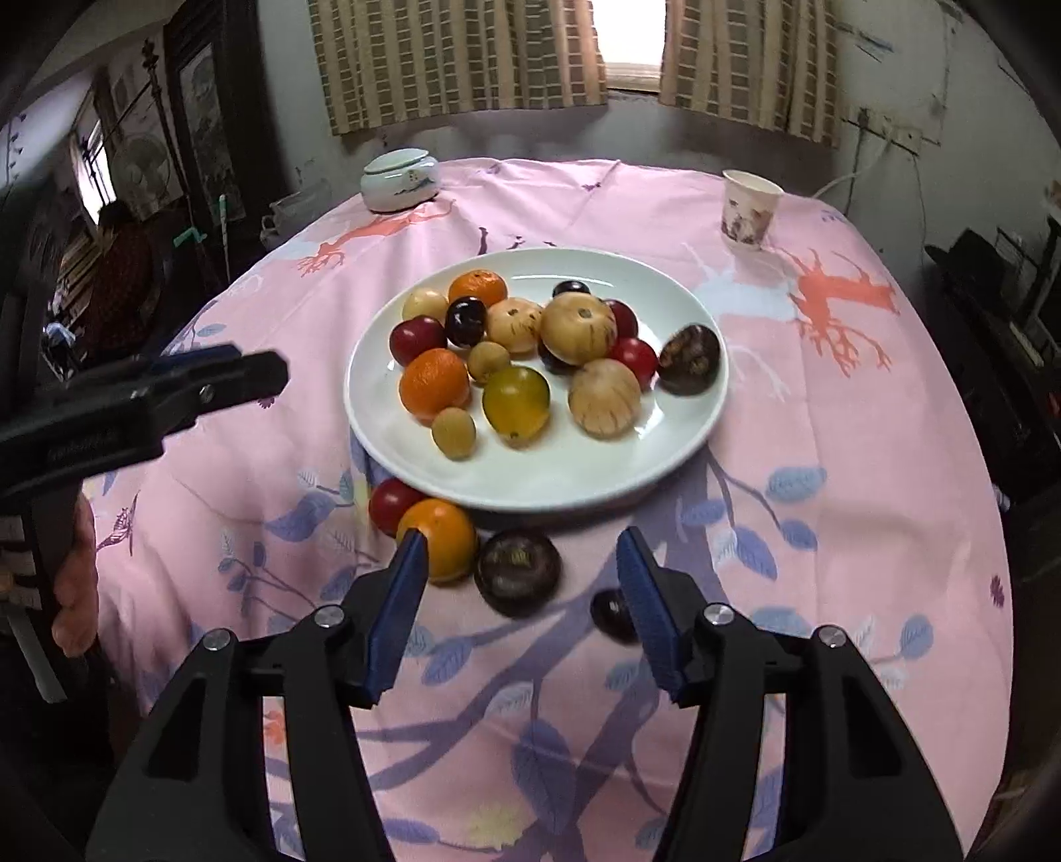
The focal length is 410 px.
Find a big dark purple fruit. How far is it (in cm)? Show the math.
Position in the image: (517, 573)
Endpoints: (485, 601), (550, 540)
Span in the image = sqrt((550 - 485)^2 + (601 - 540)^2) = 89 px
Actual span ≈ 4.2 cm
Distance from the camera = focal length * actual span / span in the image = 410 * 4.2 / 89 = 19.3 cm
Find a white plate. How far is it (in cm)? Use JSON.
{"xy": [583, 470], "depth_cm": 22.4}
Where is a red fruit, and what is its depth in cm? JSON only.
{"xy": [393, 504], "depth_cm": 20.1}
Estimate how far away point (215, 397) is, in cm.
11.3
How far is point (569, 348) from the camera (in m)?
0.229
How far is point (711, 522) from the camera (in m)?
0.201
